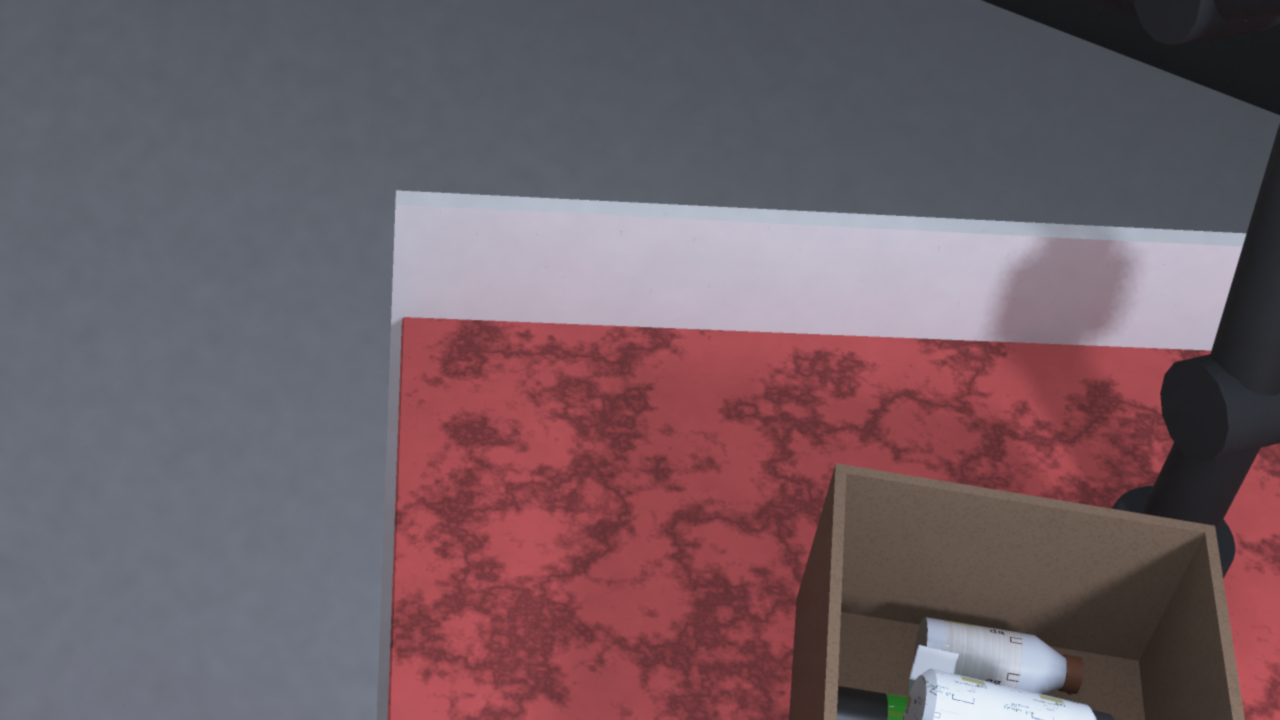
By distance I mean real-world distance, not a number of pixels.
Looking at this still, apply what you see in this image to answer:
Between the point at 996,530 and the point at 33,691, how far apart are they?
1.38 metres

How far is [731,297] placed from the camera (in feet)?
5.73

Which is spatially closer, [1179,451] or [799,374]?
[1179,451]

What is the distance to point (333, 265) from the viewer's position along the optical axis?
2939 mm

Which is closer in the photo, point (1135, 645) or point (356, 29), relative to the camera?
point (1135, 645)

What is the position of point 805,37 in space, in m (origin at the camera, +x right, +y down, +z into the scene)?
(0.321, -0.625, 3.565)

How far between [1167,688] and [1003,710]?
8.83 inches

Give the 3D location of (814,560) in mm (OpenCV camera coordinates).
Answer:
(139, 160, 1467)

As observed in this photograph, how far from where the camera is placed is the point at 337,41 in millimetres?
3371

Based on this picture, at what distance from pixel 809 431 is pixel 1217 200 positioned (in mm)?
1916

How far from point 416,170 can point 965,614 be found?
71.42 inches

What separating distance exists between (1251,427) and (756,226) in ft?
1.56

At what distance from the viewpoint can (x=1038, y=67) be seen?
3.59 metres

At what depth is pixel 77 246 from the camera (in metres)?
2.90

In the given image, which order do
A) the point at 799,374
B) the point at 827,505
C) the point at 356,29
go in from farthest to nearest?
the point at 356,29
the point at 799,374
the point at 827,505

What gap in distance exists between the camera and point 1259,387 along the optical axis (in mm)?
1451

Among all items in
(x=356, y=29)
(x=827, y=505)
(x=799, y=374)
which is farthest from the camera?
(x=356, y=29)

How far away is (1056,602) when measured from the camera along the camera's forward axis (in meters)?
1.50

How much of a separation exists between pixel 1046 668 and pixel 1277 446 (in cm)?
43.7

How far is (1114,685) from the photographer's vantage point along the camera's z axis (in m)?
1.52

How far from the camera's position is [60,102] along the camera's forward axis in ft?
10.33

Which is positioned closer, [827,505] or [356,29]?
[827,505]

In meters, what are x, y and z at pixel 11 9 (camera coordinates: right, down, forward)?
(-1.135, -0.633, 3.320)
